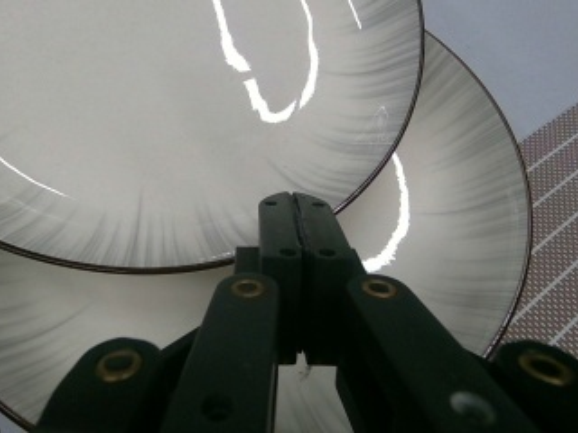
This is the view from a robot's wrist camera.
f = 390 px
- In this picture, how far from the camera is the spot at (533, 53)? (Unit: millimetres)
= 219
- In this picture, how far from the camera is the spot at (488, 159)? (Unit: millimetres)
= 135
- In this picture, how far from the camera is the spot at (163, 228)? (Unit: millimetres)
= 136
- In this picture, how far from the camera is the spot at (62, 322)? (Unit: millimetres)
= 105
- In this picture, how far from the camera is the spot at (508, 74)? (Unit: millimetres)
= 208
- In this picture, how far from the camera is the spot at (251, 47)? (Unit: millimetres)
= 173
